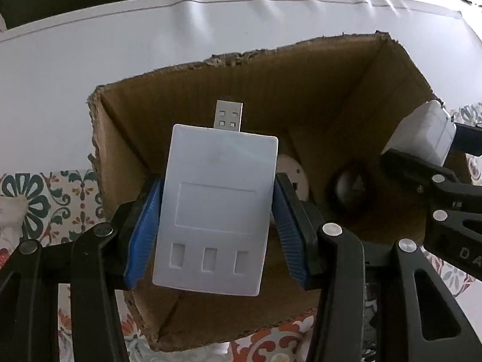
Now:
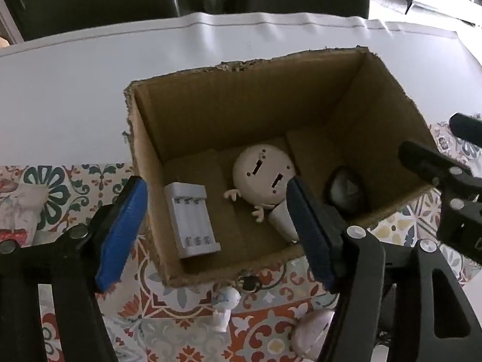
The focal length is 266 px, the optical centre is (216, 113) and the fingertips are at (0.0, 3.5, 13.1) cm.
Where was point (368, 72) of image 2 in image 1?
[387, 59]
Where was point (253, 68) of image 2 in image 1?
[254, 61]
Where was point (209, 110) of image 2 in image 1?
[199, 112]
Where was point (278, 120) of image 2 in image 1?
[280, 116]
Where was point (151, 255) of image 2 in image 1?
[135, 318]
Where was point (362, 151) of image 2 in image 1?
[374, 147]
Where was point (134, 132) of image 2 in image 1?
[101, 149]
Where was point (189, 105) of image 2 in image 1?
[173, 109]
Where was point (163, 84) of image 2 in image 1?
[136, 87]
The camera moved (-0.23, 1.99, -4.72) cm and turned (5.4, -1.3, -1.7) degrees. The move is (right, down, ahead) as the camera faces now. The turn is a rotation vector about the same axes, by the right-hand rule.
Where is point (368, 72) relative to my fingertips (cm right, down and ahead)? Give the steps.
Match in image 1: (387, 59)
Lens distortion: too large to triangulate
Depth ≈ 23.9 cm
Right of the camera ≈ 15.6 cm
Down from the camera ≈ -4.2 cm
Offset = (right, down, depth) - fingertips = (15.6, -4.2, 23.9) - (0.0, 3.5, 13.1) = (15.6, -7.7, 10.8) cm
Between the fingers? no
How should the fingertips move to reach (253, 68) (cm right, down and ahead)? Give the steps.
Match in image 1: (254, 61)
Lens distortion: small
Without the rotation = (254, 61) rotated by (-5.4, 1.3, 1.7) degrees = (261, 88)
Disparity in y = 88 - 68 = 20 px
Pixels from centre = 88 - 113 = -25 px
Depth = (focal length · move down - pixels from centre · move ahead) / disparity = (266 · 1.99 - (-25) · (-4.72)) / 20 = (529.34 - 118) / 20 = 411.34 / 20 = 20.6 cm
Right of the camera = (x - centre x) · depth / focal length = (253 - 216) · 20.6 / 266 = 2.9 cm
Down from the camera = (y - centre y) · depth / focal length = (68 - 113) · 20.6 / 266 = -3.5 cm
Offset = (right, down, depth) - fingertips = (2.9, -3.5, 20.6) - (0.0, 3.5, 13.1) = (2.9, -7.0, 7.5) cm
Between the fingers? no
